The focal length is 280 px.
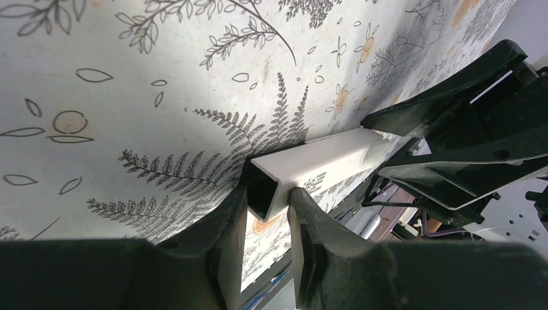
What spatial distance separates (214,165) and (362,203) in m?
0.35

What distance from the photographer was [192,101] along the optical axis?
0.10 meters

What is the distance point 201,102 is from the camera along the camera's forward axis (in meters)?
0.10

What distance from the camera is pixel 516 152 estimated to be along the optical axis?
0.18 metres

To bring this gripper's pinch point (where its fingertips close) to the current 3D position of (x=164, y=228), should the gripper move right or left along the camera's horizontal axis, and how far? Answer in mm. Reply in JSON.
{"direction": "left", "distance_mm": 49}

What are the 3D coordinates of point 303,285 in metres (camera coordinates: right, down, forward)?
(0.009, 0.042, 0.092)

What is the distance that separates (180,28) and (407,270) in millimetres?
81

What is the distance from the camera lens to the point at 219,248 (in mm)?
69

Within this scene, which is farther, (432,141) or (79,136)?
(432,141)

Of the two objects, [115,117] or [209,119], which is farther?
[209,119]

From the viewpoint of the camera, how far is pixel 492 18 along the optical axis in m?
0.44

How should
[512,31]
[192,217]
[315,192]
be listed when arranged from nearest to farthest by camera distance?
[192,217] < [315,192] < [512,31]

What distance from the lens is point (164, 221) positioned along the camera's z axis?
0.408 feet

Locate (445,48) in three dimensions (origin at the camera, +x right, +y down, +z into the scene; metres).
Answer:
(0.202, -0.130, 0.327)

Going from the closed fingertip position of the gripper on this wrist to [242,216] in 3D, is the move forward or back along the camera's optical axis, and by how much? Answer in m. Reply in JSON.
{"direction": "back", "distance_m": 0.038}

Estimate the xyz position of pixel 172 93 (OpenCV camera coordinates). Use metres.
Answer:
(-0.033, -0.021, 0.090)

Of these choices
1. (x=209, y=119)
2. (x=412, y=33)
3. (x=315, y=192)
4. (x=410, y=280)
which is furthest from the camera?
(x=412, y=33)

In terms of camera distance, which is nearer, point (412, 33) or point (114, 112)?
point (114, 112)

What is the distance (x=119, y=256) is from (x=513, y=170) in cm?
24.5

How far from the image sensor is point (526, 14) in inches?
20.94

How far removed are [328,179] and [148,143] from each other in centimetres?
12.0

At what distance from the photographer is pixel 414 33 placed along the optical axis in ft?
0.73

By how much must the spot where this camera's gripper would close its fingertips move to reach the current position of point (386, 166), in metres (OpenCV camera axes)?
(0.086, -0.012, 0.062)

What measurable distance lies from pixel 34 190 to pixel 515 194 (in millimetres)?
529

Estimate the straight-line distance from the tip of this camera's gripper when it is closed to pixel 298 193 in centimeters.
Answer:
2.4

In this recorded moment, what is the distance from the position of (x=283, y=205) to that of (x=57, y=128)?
0.10 meters

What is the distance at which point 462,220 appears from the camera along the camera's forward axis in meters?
0.42
